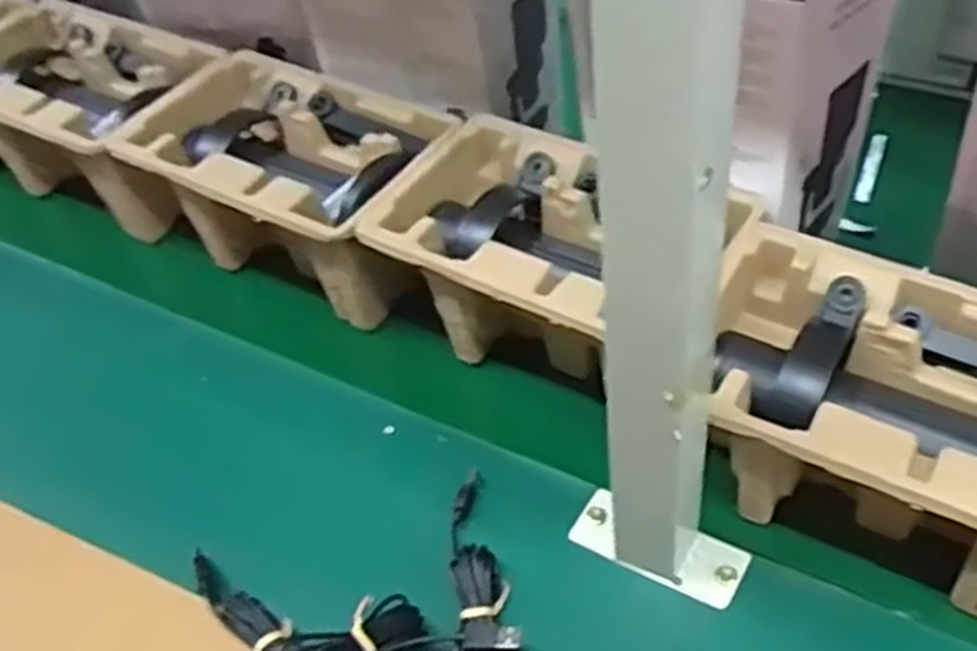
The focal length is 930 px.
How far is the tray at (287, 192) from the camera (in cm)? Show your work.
Edge pixels: (117, 152), (457, 118)
Real size ≈ 25.9 cm
Size in pixels = √((457 − 117)² + (152 − 118)²) = 342 px
Distance = focal length × real size ÷ size in pixels = 930 × 25.9 ÷ 342 = 70.4 cm
